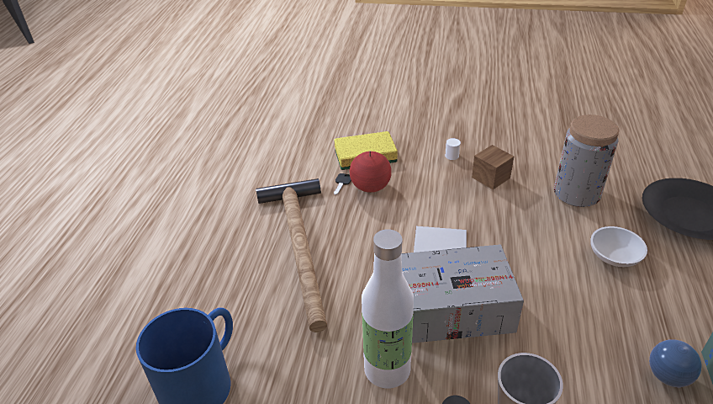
- What's the minimum gripper opening that fits around the bottle at [388, 315]?
- 5.8 centimeters
- The jar — how wide is it in reality?
- 7.5 centimeters
- Can you estimate how long the jar is?
- 15.0 centimeters
- What is the distance between the camera and the jar?
- 93.1 centimeters
